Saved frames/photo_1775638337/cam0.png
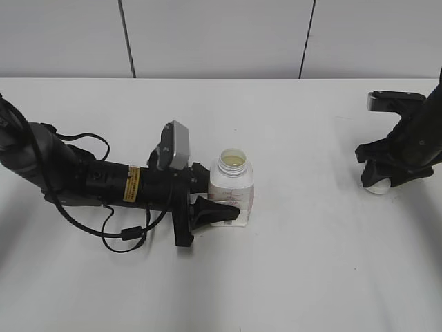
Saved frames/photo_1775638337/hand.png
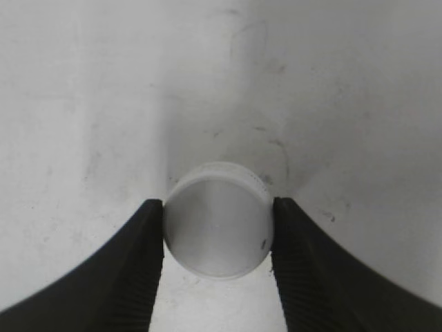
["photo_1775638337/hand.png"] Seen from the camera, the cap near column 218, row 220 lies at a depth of eleven centimetres.
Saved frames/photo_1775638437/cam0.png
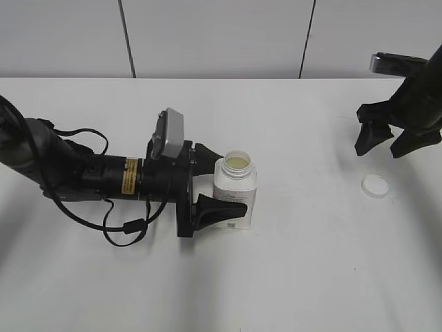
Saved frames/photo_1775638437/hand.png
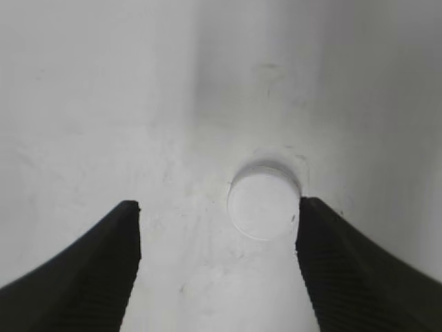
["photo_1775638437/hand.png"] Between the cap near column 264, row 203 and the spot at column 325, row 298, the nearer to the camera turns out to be the spot at column 325, row 298.
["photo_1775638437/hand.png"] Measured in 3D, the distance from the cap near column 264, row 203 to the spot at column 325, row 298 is nine centimetres.
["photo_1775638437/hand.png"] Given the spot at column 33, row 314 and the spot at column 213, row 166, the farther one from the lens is the spot at column 213, row 166.
